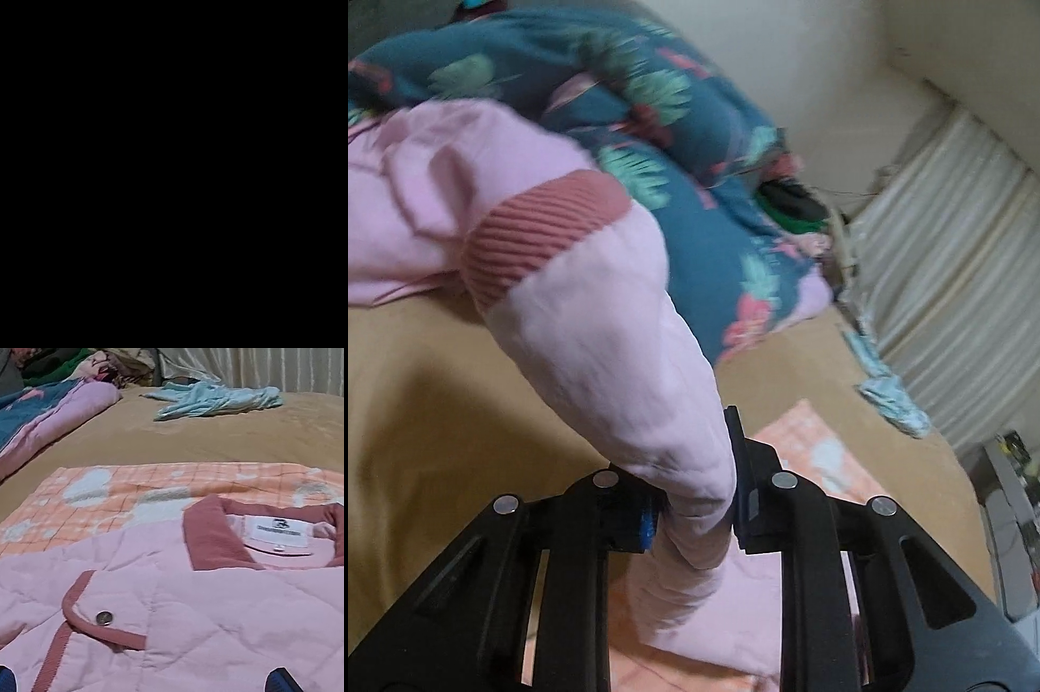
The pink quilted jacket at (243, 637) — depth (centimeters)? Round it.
Approximately 21 cm.
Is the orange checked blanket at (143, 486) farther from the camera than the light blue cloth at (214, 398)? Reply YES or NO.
NO
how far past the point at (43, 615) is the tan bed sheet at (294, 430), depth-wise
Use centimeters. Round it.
About 53 cm.
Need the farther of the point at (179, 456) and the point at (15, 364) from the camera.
The point at (15, 364) sits farther back.
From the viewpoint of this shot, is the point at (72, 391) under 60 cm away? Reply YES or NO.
NO
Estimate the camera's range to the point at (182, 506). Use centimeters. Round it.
I'd say 47 cm.
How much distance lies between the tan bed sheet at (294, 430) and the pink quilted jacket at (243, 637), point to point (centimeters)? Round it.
Straight line: 74 cm.
